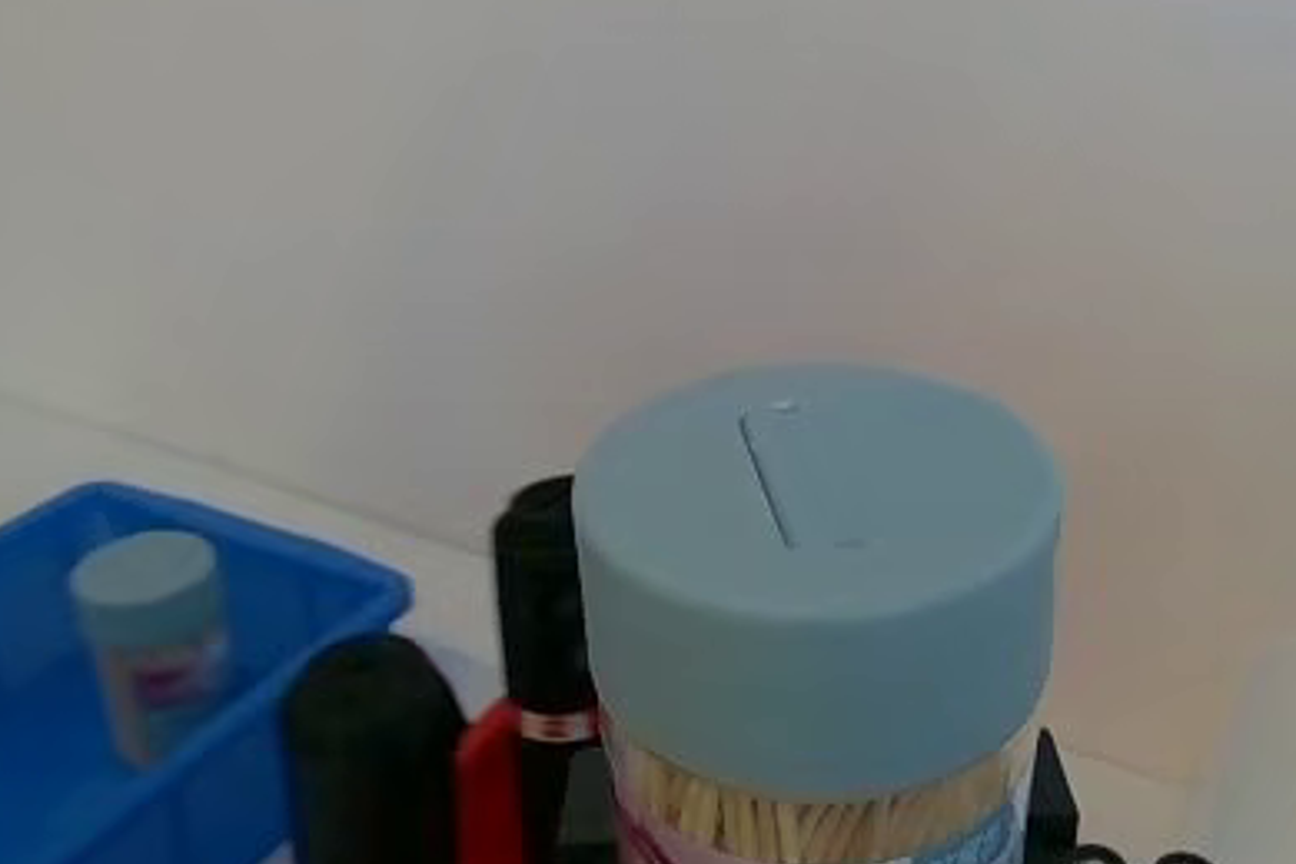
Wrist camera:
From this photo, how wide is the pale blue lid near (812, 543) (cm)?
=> 4.2
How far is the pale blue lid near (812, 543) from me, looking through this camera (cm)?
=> 11.3
